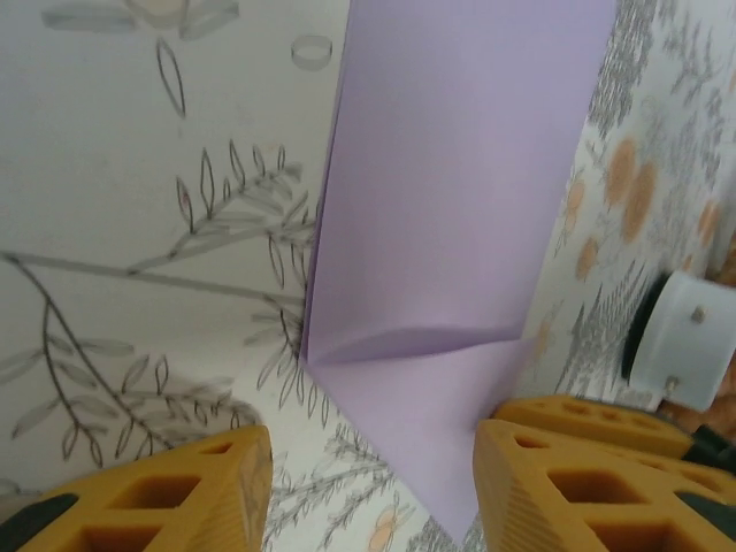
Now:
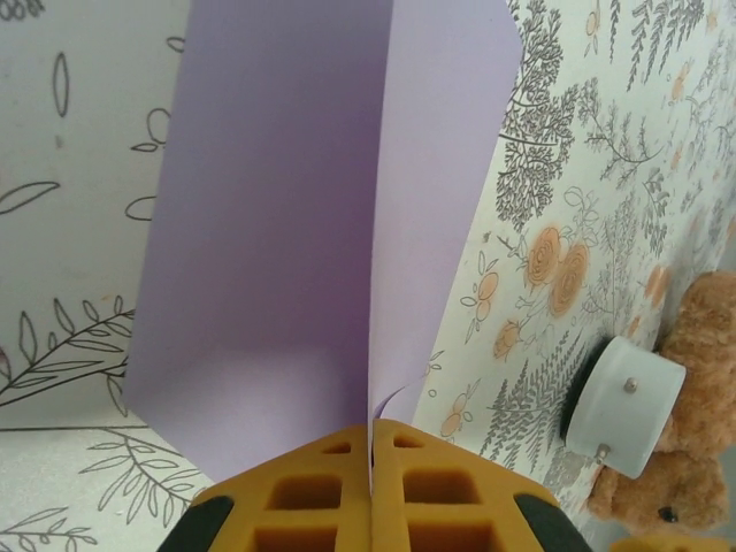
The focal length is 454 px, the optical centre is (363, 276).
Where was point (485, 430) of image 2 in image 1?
[565, 357]
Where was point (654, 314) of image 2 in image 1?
[703, 255]
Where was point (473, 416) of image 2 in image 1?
[556, 340]
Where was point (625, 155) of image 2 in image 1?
[692, 69]
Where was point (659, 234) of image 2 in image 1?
[713, 165]
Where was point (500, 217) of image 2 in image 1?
[590, 120]
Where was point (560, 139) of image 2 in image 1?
[642, 39]
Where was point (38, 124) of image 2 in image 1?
out of view
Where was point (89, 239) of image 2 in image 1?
[260, 77]
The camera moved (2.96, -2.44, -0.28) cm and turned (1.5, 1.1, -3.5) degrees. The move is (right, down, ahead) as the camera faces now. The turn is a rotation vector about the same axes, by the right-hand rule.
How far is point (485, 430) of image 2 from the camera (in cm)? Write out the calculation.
Match in image 1: (565, 357)
Lens distortion: small
With the camera's turn undone = (565, 357) rotated by (-1.5, -1.1, 3.5) degrees = (550, 381)
Parallax in x = 550 − 485 = 65 px
Pixels from centre = 550 − 363 = 187 px
Depth = (focal length × move right − pixels from centre × move ahead) ÷ parallax = (454 × 2.96 − 187 × (-0.28)) ÷ 65 = (1343.84 − (-52.36)) ÷ 65 = 1396.2 ÷ 65 = 21.5 cm
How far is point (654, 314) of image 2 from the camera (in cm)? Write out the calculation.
Match in image 1: (703, 255)
Lens distortion: small
With the camera's turn undone = (703, 255) rotated by (-1.5, -1.1, 3.5) degrees = (690, 287)
Parallax in x = 690 − 654 = 36 px
Pixels from centre = 690 − 363 = 327 px
Depth = (focal length × move right − pixels from centre × move ahead) ÷ parallax = (454 × 2.96 − 327 × (-0.28)) ÷ 36 = (1343.84 − (-91.56)) ÷ 36 = 1435.4 ÷ 36 = 39.9 cm
